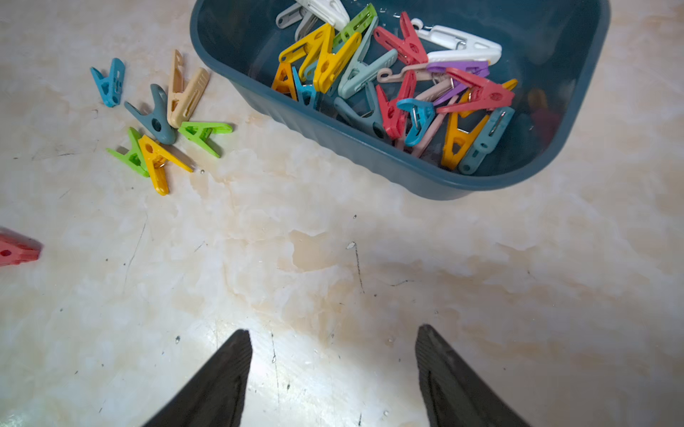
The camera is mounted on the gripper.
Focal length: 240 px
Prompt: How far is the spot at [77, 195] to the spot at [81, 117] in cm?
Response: 8.1 centimetres

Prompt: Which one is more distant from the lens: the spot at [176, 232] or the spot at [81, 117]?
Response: the spot at [81, 117]

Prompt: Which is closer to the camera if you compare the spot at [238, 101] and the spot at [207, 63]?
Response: the spot at [207, 63]

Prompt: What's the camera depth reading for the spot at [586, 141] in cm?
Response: 18.7 centimetres

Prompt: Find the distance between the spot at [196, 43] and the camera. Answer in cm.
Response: 16.4 centimetres

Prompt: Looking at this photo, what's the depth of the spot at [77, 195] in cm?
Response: 22.2 centimetres

